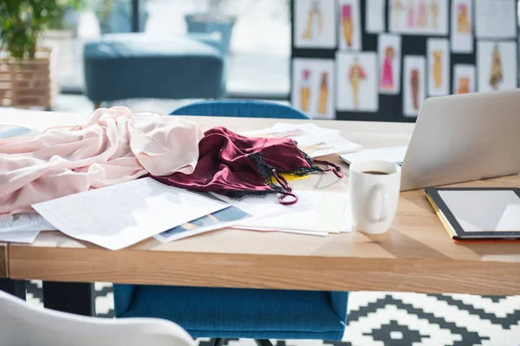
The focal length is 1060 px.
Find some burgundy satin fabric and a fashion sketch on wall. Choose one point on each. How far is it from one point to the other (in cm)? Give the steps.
Burgundy satin fabric: at (241, 165), depth: about 185.5 cm
Fashion sketch on wall: at (413, 84), depth: about 415.4 cm
Difference in the image plane: about 71.5 cm
Depth difference = 415.4 - 185.5 = 229.9 cm
Distance = sqrt(difference in the image plane^2 + depth difference^2) = sqrt(71.5^2 + 229.9^2) = 240.8 cm
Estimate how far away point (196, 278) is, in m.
1.585
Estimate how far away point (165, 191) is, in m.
1.782
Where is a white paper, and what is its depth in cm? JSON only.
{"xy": [125, 211], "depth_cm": 169.1}
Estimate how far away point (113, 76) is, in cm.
469.0
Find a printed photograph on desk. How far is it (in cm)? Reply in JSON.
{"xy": [204, 224], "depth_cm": 165.9}
